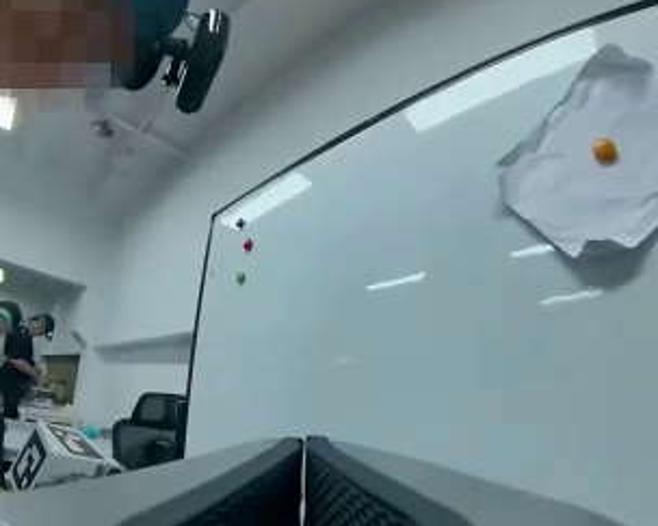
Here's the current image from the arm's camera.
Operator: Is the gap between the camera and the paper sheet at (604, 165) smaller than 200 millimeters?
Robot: No
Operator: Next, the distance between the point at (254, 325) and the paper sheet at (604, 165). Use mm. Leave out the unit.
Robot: 682
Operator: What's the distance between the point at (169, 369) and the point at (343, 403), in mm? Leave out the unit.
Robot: 1817
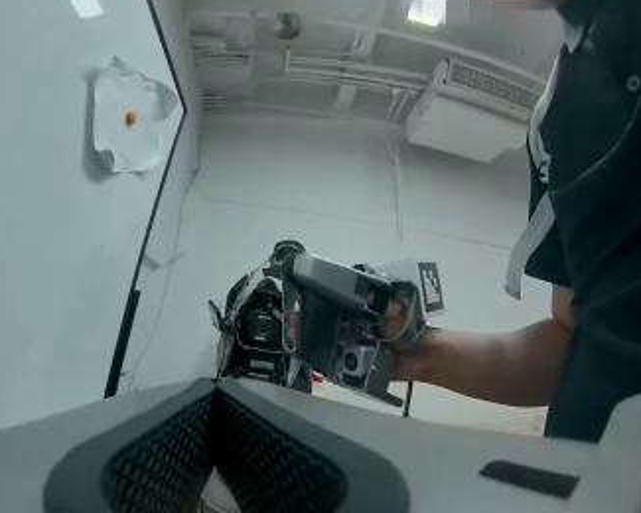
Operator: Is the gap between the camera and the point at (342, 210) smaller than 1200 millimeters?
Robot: No
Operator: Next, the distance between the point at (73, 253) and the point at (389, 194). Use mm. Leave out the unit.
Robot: 2465
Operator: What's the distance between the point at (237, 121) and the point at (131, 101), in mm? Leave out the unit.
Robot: 2241
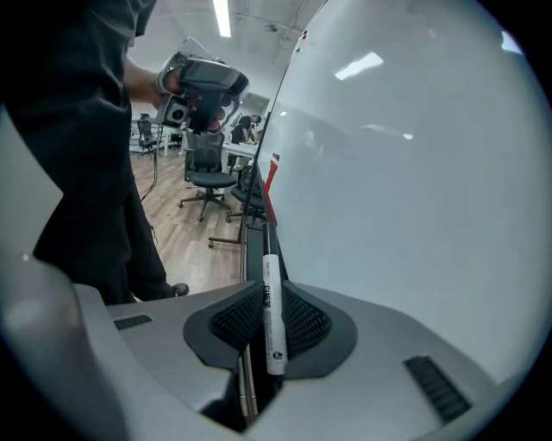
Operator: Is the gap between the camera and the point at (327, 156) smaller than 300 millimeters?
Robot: Yes
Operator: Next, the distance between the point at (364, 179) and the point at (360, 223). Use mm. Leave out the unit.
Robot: 33
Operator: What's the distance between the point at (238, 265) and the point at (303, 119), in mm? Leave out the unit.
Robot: 1072
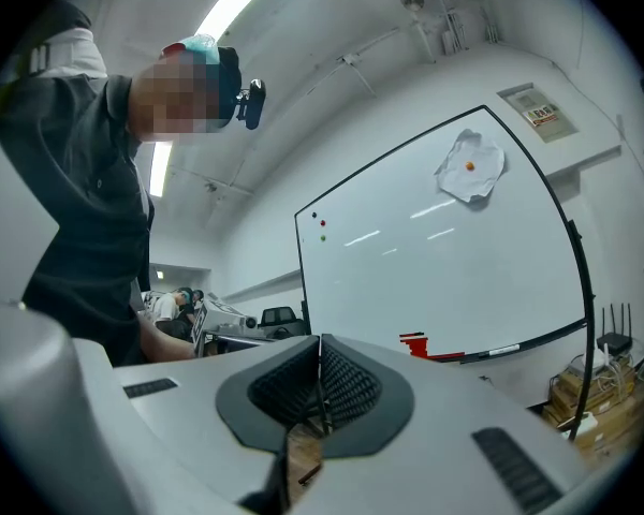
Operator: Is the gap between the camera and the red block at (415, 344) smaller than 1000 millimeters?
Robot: Yes
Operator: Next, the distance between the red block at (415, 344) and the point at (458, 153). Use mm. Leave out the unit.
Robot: 755
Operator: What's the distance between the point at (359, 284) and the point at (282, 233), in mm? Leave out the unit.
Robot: 1398
